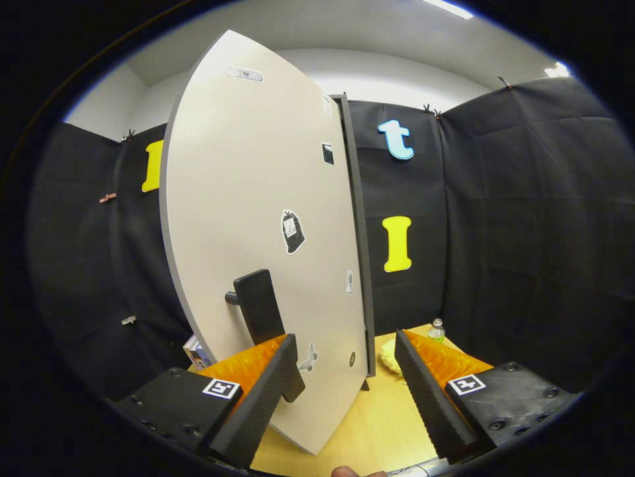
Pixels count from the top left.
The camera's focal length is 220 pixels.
the small box located at (196, 351) depth from viewpoint (mm):
496
measured depth of the surface at (387, 164) (mm):
914
the surface at (444, 174) or the surface at (385, 371) nearer camera:
surface at (385, 371)
